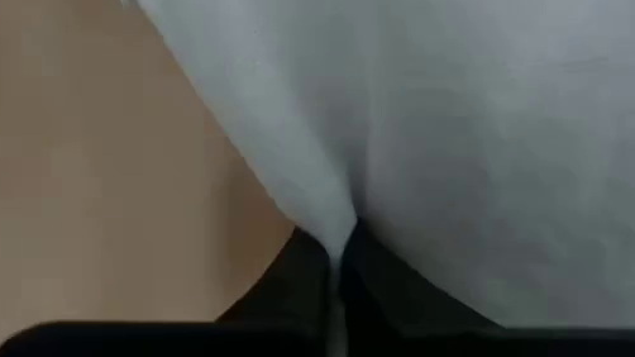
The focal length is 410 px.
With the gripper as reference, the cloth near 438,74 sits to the right.
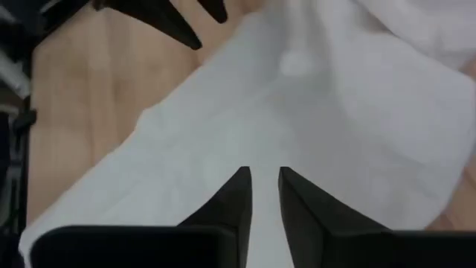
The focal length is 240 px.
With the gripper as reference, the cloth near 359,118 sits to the right.
